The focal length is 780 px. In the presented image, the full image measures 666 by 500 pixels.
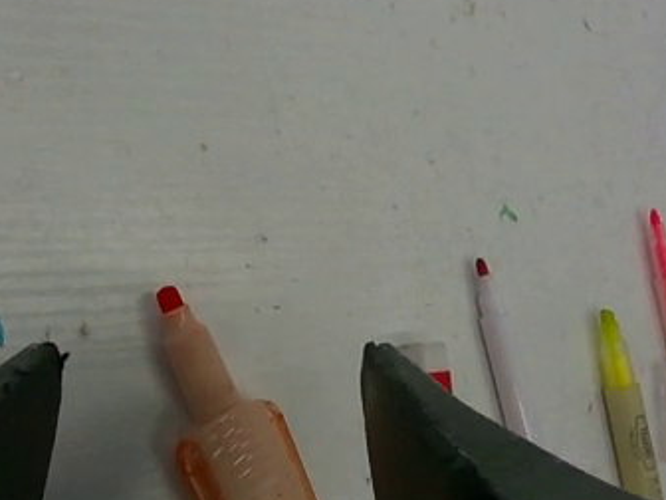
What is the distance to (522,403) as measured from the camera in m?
0.237

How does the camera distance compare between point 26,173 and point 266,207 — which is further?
point 266,207

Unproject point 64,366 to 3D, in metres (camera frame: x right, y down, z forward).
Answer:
(-0.059, 0.025, 0.164)

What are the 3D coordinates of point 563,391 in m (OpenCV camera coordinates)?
(0.073, 0.045, 0.253)

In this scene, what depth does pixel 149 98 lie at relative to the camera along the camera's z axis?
0.607ft

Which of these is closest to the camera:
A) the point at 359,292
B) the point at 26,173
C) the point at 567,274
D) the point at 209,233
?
the point at 26,173

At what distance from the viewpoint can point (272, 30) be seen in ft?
0.684

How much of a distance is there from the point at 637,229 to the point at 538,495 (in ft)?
0.738

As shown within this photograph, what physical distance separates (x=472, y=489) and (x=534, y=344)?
0.169 metres

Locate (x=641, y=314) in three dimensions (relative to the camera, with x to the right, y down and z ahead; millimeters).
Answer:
(108, 22, 282)

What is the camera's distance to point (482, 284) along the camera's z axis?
235 mm

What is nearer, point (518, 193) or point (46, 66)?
point (46, 66)

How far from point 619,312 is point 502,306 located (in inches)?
2.31

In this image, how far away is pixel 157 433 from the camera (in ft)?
0.572

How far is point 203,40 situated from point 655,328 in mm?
191

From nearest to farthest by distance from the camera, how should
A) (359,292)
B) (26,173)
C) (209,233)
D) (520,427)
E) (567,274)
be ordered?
(26,173) → (209,233) → (359,292) → (520,427) → (567,274)

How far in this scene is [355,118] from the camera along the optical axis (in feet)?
0.724

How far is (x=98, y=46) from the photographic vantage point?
7.04 inches

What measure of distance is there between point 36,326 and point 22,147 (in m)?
0.040

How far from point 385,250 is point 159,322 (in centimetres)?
7.1

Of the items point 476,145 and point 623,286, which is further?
point 623,286

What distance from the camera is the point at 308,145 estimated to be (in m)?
0.210

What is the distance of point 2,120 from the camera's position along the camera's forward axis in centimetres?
16.4
